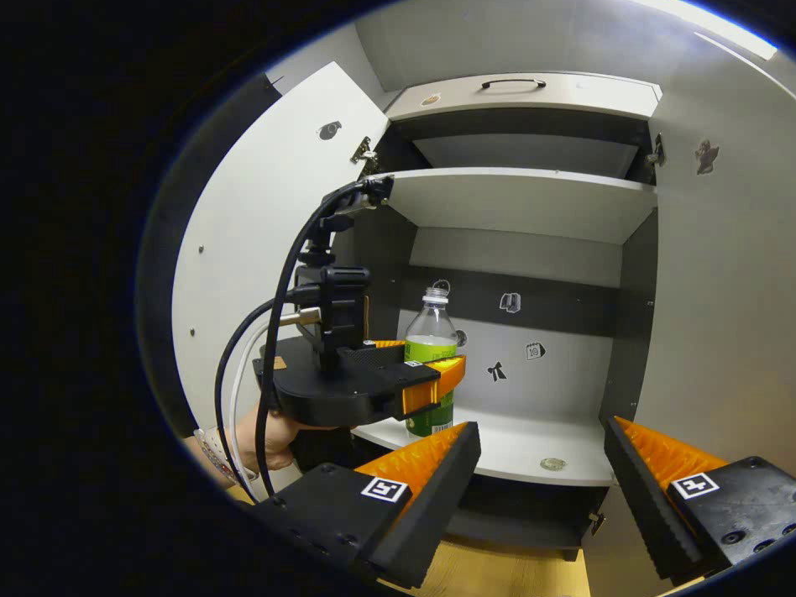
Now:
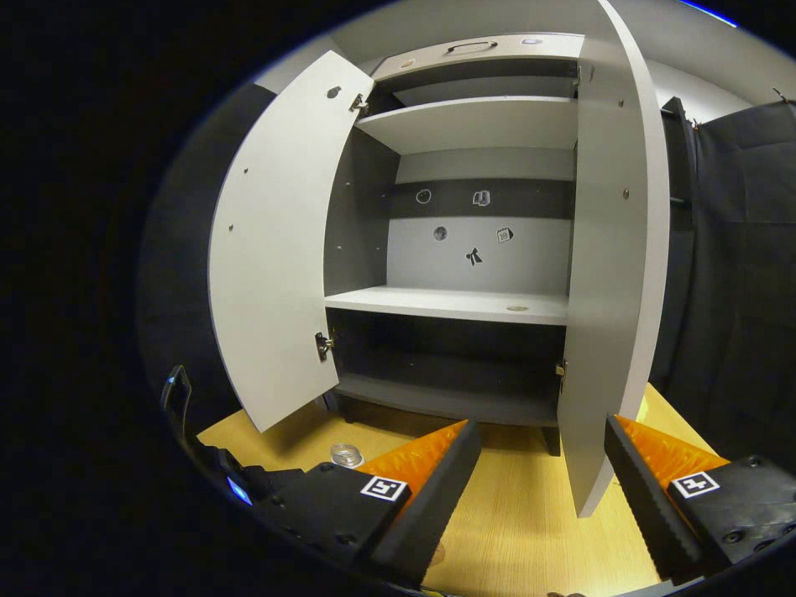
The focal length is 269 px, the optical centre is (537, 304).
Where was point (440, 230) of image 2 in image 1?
[459, 334]
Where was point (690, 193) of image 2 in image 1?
hidden
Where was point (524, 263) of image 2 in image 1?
[554, 387]
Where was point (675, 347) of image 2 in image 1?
hidden
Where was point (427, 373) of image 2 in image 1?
hidden
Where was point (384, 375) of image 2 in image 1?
hidden
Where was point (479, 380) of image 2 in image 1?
[494, 502]
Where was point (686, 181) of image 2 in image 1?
hidden
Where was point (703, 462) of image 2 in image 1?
on the gripper
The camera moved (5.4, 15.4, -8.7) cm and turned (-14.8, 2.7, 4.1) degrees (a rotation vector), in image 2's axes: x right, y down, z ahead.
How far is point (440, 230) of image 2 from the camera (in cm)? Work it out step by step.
In image 1: (459, 334)
Lens distortion: too large to triangulate
Depth: about 61.7 cm
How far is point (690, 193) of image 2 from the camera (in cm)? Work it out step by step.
In image 1: hidden, so can't triangulate
Depth: about 105.7 cm
